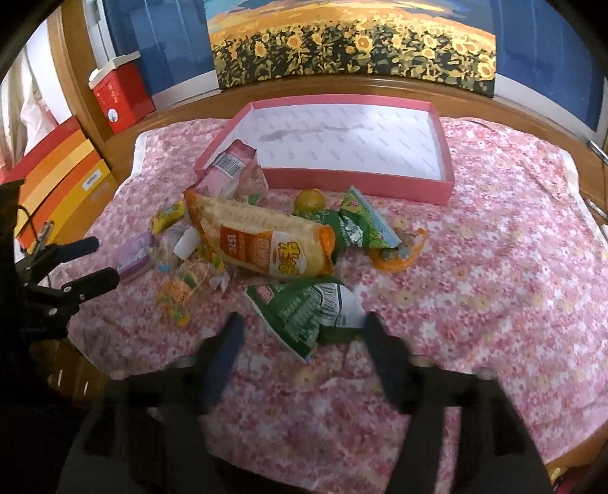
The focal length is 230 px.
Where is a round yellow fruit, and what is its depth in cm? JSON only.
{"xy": [310, 200], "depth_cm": 19.8}
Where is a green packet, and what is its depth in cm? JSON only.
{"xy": [304, 308], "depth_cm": 12.3}
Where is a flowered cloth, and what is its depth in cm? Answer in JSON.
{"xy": [494, 266], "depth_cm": 14.0}
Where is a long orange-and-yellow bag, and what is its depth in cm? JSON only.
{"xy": [262, 239], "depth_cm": 12.9}
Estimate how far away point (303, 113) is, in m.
0.311
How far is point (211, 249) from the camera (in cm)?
15.8
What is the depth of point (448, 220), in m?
0.174
